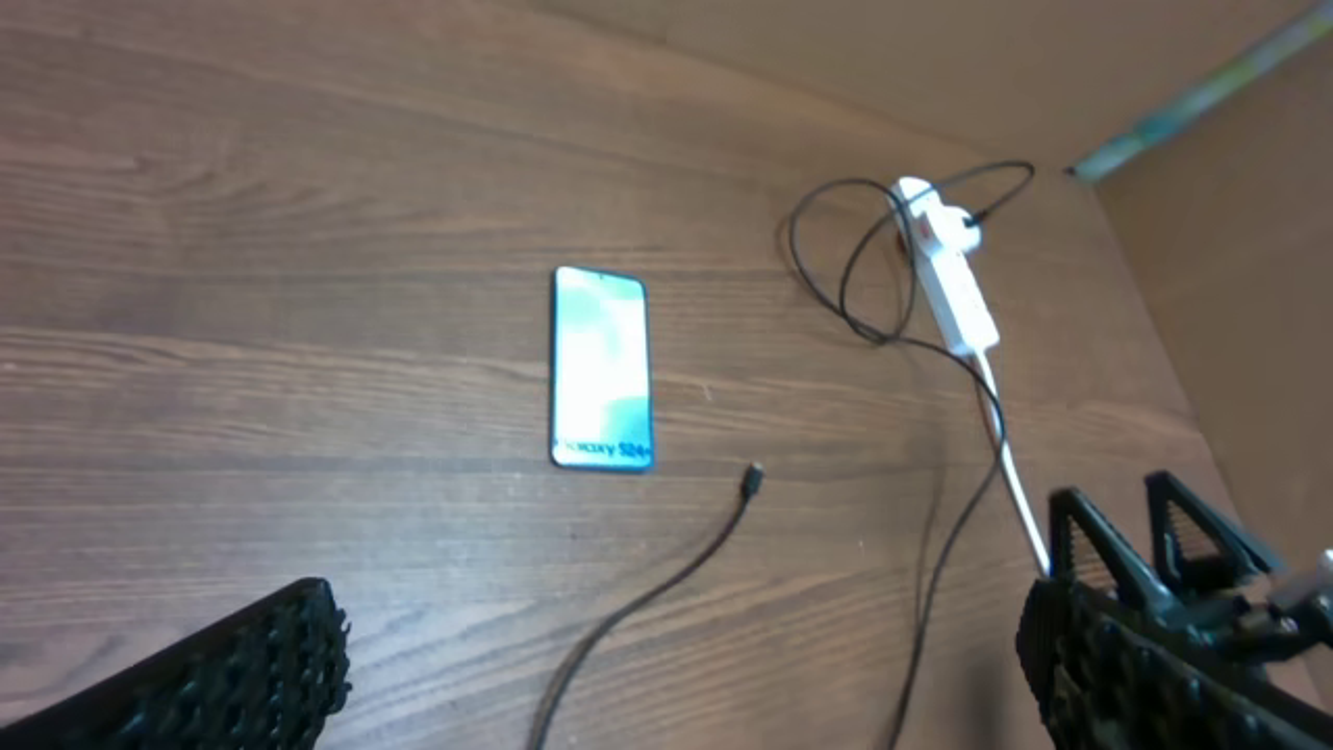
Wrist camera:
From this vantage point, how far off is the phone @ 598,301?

52.3 centimetres

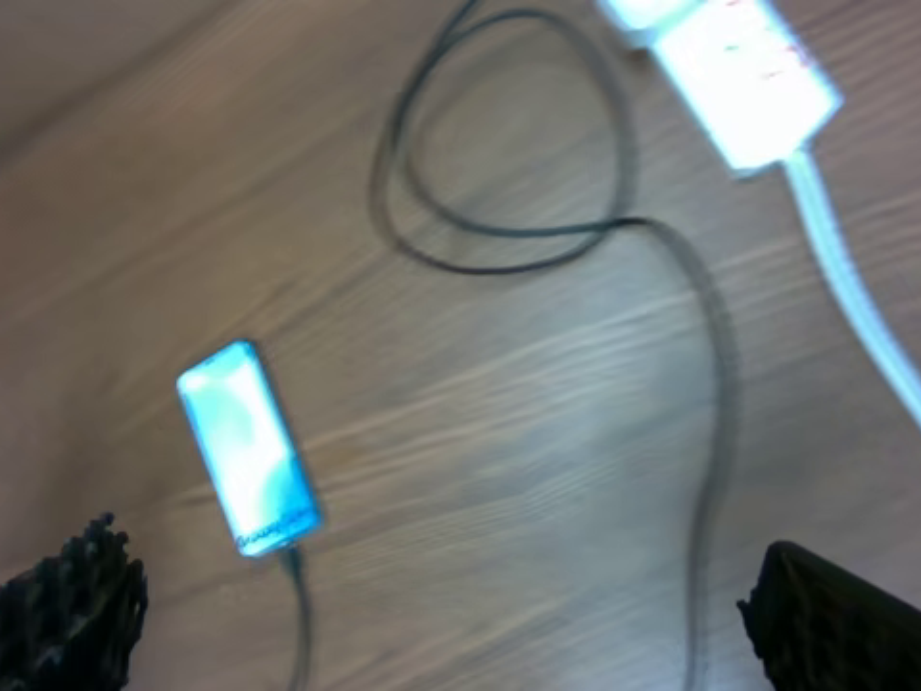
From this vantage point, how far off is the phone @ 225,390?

49.2 centimetres

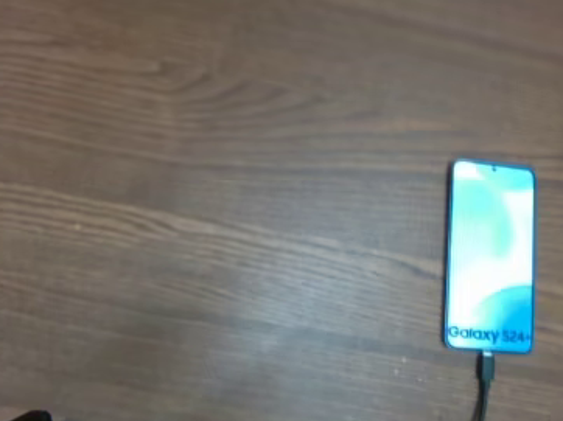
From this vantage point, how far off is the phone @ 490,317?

40.8 centimetres

